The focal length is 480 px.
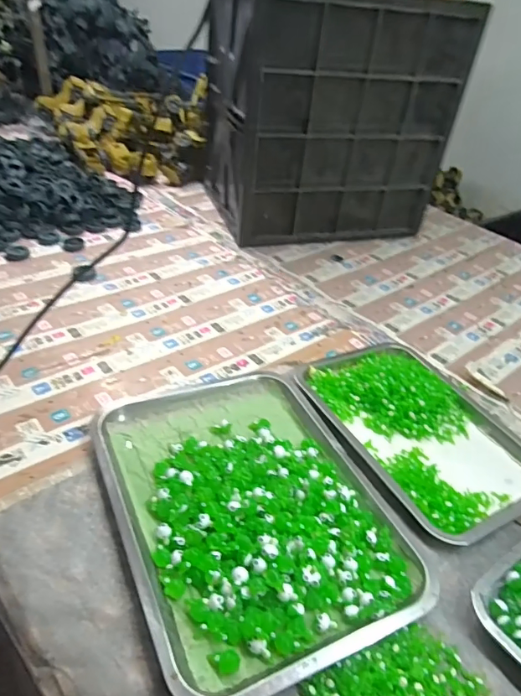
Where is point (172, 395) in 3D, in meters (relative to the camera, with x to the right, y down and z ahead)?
(-0.109, 0.060, 0.600)

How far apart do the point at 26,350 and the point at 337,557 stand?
0.487 meters

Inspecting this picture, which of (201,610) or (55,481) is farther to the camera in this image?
(55,481)

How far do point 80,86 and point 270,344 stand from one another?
3.526ft

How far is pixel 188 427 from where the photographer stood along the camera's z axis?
57.9 centimetres

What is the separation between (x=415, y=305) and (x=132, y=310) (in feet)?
1.629

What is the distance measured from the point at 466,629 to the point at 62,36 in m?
1.787

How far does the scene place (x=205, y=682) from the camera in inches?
14.04

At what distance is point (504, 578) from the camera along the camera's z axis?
441 mm

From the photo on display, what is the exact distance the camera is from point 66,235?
0.941 metres

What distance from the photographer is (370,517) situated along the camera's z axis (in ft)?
1.600

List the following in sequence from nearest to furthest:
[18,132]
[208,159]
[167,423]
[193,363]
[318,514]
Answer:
[318,514], [167,423], [193,363], [208,159], [18,132]

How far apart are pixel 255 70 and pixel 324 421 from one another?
1.955 ft

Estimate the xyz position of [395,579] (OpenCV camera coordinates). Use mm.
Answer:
(128, 218, 439)

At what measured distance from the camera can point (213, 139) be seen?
1100 mm

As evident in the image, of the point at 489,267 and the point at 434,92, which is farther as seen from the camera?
the point at 489,267

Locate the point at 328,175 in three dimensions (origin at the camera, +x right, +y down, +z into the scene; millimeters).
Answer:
(132, -331, 958)

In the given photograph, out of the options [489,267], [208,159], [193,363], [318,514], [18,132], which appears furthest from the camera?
[18,132]

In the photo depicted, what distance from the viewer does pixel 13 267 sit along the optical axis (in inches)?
33.02

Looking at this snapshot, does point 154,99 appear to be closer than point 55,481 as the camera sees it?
No

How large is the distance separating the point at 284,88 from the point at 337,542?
75.2 centimetres

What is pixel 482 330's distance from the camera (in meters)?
0.830

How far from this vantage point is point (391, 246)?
106.6 cm
